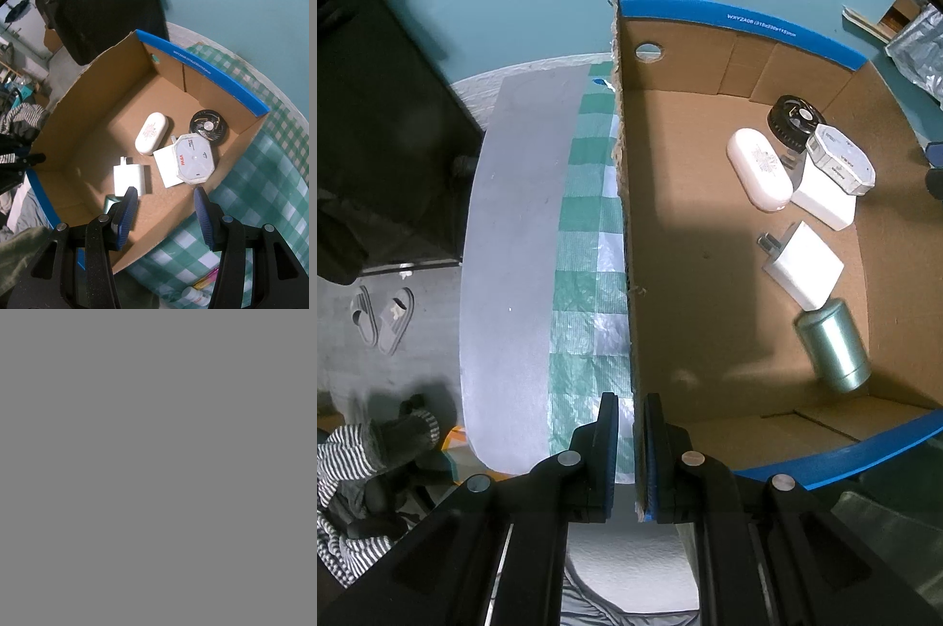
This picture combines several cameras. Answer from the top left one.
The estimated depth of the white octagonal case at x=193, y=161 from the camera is 18.7 cm.
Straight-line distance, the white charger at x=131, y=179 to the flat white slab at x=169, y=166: 6.2 cm.
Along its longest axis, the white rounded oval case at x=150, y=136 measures 7.2 cm.
